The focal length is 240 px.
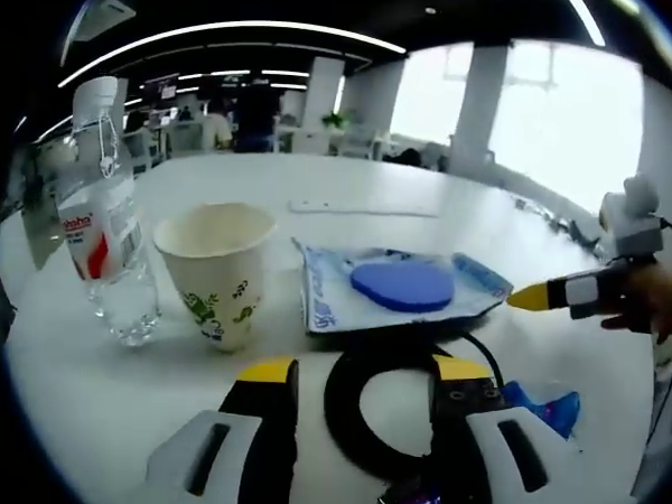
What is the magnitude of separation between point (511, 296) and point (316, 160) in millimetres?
724

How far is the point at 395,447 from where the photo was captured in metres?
0.098

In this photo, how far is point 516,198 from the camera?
38.92 inches

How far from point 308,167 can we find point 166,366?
2.087ft

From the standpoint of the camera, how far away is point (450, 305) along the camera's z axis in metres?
0.201

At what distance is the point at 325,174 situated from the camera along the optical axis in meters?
0.607

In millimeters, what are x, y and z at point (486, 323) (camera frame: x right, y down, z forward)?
(147, 70, 193)

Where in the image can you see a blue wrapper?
(546, 412)

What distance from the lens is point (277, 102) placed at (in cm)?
198.7

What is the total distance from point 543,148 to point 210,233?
107.09 inches

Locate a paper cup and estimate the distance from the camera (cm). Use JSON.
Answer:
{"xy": [218, 270], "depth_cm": 10.4}

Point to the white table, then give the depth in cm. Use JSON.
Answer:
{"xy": [423, 203], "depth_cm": 50.7}

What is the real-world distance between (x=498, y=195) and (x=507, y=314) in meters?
1.011

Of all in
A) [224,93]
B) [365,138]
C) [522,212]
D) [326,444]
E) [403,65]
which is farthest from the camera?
[403,65]

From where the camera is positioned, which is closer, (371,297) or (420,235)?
(371,297)

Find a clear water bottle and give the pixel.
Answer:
[109,242]

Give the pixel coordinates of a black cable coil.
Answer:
(389, 414)

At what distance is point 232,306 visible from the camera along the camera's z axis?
0.120 m

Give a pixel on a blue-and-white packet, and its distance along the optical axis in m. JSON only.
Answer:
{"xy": [335, 297], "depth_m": 0.195}

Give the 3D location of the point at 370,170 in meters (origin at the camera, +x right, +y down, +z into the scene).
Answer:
(0.107, -0.264, 0.736)

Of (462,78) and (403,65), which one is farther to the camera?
(403,65)

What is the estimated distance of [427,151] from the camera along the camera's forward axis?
2537mm

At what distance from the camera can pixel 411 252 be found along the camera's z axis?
283 mm
